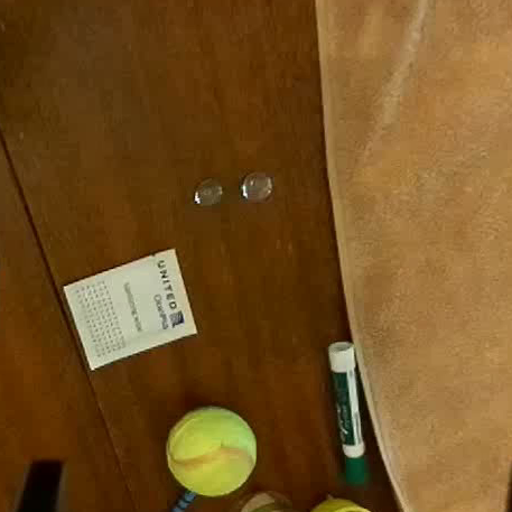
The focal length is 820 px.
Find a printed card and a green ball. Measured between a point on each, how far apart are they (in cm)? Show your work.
Printed card: pixel (131, 308), depth ≈ 56.5 cm
Green ball: pixel (211, 450), depth ≈ 56.2 cm
Difference across the image ≈ 11.2 cm
Depth difference = 56.5 - 56.2 = 0.3 cm
Straight-line distance = sqrt(difference across the image^2 + depth difference^2) = sqrt(11.2^2 + 0.3^2) = 11.2 cm
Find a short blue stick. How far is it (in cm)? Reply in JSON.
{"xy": [183, 505], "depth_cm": 63.4}
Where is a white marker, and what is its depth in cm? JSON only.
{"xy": [345, 401], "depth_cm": 61.6}
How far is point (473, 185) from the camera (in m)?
0.585
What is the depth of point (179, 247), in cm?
55.8
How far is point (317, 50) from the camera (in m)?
0.529
